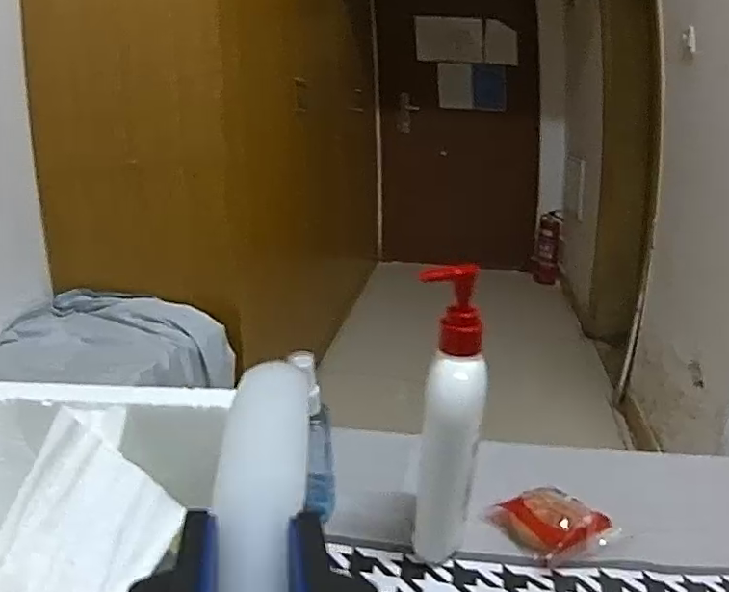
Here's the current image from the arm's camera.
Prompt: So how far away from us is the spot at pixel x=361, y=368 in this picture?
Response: 244 centimeters

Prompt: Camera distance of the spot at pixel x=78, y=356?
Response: 125 centimeters

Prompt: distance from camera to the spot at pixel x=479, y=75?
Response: 354 centimeters

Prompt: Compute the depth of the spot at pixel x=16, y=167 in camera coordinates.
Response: 137 centimeters

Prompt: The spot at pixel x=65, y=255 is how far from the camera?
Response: 153 centimeters

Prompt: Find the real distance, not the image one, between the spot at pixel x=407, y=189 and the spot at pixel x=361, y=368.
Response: 176 centimeters

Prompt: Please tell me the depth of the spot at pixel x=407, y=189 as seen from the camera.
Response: 385 centimeters

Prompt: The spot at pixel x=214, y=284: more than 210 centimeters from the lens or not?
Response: No

